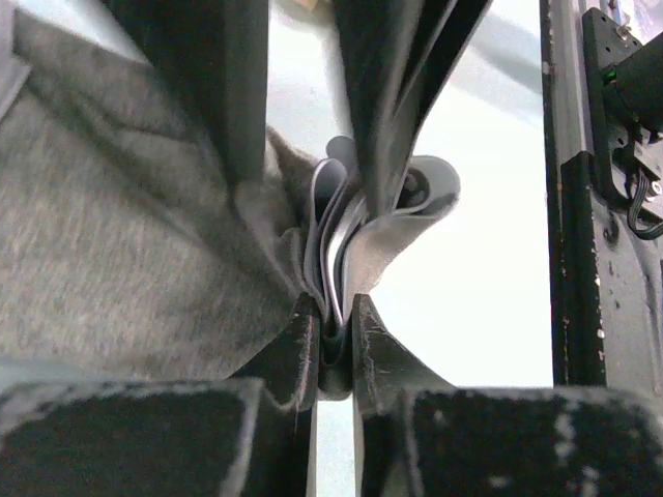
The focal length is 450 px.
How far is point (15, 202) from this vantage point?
0.14 m

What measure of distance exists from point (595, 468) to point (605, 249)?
0.926 ft

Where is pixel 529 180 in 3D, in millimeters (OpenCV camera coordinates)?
(120, -41, 265)

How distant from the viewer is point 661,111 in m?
0.30

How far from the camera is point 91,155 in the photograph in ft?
0.51

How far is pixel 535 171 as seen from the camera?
27.1 cm

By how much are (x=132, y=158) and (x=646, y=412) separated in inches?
6.42

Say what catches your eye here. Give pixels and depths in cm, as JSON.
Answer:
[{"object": "grey underwear", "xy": [90, 238], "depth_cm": 14.6}]

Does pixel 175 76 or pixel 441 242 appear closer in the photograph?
pixel 175 76

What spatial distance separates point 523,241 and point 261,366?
196mm

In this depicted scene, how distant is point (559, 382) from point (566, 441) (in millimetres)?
219

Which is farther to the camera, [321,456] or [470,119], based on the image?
[470,119]

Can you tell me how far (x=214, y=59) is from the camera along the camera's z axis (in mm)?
88

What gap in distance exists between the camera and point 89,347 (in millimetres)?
137

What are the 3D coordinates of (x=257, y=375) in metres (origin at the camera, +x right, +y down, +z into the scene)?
(-0.014, 0.024, 0.083)

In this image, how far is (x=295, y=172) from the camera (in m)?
0.16

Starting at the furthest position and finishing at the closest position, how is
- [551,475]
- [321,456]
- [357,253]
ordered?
1. [357,253]
2. [321,456]
3. [551,475]

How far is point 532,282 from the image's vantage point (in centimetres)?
23.3
